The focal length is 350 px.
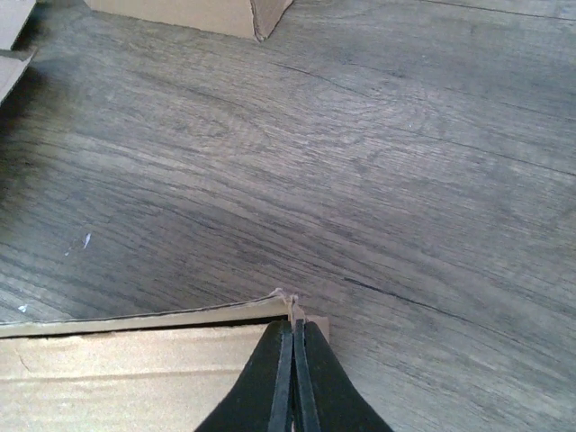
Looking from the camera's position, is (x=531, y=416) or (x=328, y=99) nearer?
(x=531, y=416)

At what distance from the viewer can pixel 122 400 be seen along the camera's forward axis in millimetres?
204

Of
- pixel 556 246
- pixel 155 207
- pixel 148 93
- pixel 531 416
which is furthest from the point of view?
pixel 148 93

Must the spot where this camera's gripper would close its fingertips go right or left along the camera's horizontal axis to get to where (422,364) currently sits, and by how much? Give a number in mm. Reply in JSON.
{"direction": "right", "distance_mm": 77}

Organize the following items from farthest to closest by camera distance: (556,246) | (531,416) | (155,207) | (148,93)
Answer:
(148,93)
(155,207)
(556,246)
(531,416)

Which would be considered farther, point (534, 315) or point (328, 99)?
point (328, 99)

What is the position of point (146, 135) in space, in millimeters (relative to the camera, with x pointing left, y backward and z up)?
(112, -280, 64)

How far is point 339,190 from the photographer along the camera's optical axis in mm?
241

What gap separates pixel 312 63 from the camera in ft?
0.906

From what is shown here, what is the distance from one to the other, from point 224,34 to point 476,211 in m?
0.244

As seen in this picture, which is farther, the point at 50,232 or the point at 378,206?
the point at 50,232

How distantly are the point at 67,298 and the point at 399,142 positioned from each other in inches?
10.16

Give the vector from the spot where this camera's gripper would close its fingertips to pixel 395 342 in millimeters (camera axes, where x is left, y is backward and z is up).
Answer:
(-63, -111, -40)

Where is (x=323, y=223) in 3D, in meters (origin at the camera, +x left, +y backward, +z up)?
(-0.025, -0.235, -0.005)

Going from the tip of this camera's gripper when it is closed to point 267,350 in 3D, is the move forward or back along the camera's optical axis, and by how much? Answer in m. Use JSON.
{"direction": "back", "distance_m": 0.022}

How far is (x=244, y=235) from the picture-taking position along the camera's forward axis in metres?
0.241

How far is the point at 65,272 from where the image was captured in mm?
253

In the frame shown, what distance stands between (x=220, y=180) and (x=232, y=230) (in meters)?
0.040

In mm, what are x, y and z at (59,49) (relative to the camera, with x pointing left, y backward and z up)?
(212, -325, 156)

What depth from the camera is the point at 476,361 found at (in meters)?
0.197

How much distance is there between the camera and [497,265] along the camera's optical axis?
210 mm

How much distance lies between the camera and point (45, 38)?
0.332m

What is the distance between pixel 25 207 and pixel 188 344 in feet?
0.612

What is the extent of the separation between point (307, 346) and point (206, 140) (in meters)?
0.221

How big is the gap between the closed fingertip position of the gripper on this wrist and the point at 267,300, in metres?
0.127

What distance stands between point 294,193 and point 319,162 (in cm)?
2.9

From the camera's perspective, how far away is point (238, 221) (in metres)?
0.245
